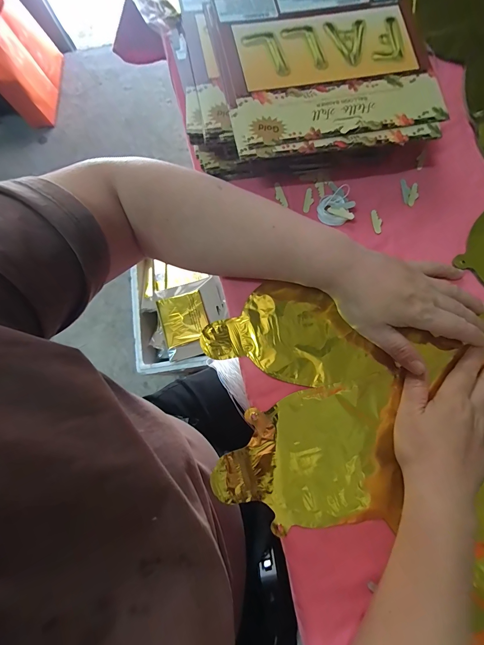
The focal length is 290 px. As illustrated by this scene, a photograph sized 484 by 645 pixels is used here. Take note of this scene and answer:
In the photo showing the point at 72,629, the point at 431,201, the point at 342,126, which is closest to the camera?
the point at 72,629

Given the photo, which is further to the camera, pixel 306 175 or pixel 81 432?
pixel 306 175

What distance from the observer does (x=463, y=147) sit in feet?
1.05

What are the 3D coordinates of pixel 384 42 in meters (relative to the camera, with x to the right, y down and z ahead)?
(0.139, -0.266, 0.289)

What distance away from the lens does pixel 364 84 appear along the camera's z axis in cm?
28.2

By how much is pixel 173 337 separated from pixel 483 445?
2.193 feet

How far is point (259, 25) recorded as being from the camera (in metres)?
0.29

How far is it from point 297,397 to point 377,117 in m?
0.27

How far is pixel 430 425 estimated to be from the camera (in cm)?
22.4

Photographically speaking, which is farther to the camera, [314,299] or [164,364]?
[164,364]

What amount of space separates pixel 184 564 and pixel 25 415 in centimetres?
14.1

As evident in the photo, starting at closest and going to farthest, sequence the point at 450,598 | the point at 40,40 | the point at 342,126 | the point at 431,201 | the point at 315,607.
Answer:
the point at 450,598
the point at 315,607
the point at 342,126
the point at 431,201
the point at 40,40

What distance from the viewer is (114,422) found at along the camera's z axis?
179 mm

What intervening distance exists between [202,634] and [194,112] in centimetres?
40.3

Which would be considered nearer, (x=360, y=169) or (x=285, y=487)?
(x=285, y=487)

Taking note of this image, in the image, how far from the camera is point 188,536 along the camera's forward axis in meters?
0.19

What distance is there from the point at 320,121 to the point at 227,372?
1.119 feet

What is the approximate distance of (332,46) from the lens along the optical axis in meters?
0.29

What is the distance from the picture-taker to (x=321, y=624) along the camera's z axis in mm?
213

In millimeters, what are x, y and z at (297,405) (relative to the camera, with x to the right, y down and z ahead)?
(52, 77, 259)

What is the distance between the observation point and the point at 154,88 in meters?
1.32

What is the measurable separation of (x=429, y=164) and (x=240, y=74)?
215 millimetres

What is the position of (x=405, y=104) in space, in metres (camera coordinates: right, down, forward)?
(0.155, -0.201, 0.276)
